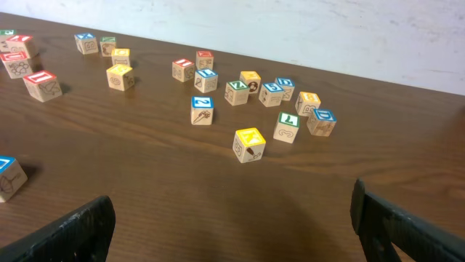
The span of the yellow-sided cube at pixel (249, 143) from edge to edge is 1.8 inches.
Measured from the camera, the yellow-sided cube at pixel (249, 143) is 11.4 inches away.
